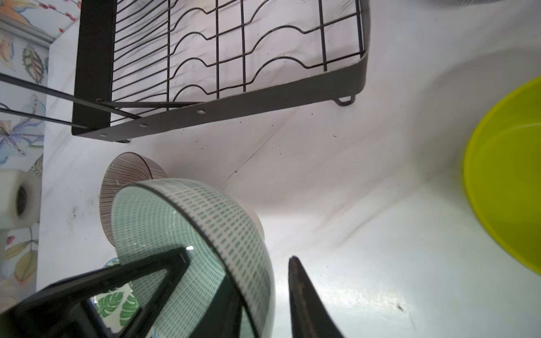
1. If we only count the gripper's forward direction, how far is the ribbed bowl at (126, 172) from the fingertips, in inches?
Approx. 6.7 in.
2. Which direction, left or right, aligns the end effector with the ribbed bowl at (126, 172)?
Left!
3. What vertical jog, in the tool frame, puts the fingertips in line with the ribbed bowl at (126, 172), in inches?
1.8 in down.
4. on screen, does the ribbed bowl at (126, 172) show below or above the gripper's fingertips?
Above.
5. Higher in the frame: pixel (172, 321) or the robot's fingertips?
The robot's fingertips.
